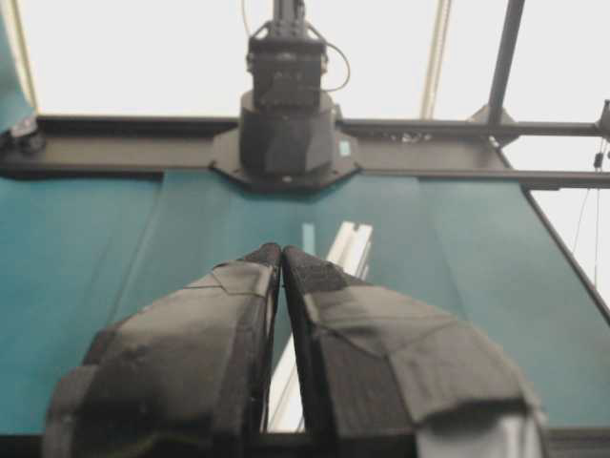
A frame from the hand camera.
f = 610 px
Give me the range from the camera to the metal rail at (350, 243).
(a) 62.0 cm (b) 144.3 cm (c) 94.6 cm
(a) 62.0 cm
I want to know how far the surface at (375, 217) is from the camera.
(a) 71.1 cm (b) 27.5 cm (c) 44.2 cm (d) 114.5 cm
(a) 71.1 cm
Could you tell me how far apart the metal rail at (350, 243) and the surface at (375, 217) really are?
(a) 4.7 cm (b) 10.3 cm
(b) 10.3 cm
